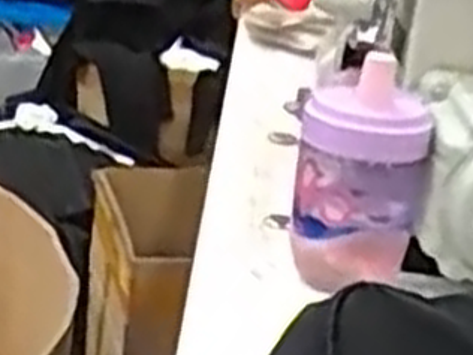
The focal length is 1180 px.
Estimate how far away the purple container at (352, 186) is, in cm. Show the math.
Endpoints: (372, 50), (351, 284)
Real span ~ 15.1 cm
Span in the image = sqrt((372 - 351)**2 + (284 - 50)**2) = 235 px
Depth = focal length * real span / span in the image = 1180 * 15.1 / 235 = 75.8 cm
